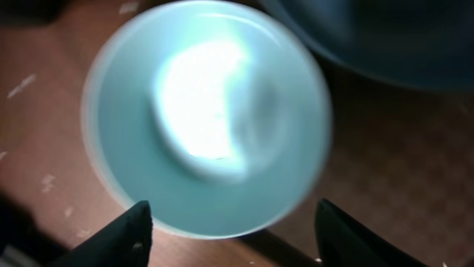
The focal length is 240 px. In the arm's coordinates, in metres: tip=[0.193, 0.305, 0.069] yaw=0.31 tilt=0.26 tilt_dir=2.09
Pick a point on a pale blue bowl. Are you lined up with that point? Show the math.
Pale blue bowl: pixel (201, 210)
Where the gripper would land: (241, 164)
Offset right in the picture ≈ -0.023 m
Offset up in the picture ≈ -0.023 m
Picture right, in the arm's axes = (cos(yaw), sin(yaw)) = (cos(0.31), sin(0.31)) = (0.952, 0.305)
Picture up, in the arm's axes = (-sin(yaw), cos(yaw)) = (-0.305, 0.952)
Move = offset right * picture right + offset up * picture up = -0.023 * (0.952, 0.305) + (-0.023) * (-0.305, 0.952) = (-0.015, -0.029) m
Goal = tip + move = (0.193, 0.305) + (-0.015, -0.029) = (0.178, 0.276) m
Distance to move = sqrt((-0.015)^2 + (-0.029)^2) = 0.033 m
Lined up (within 0.02 m)? 0.033 >= 0.02, so no
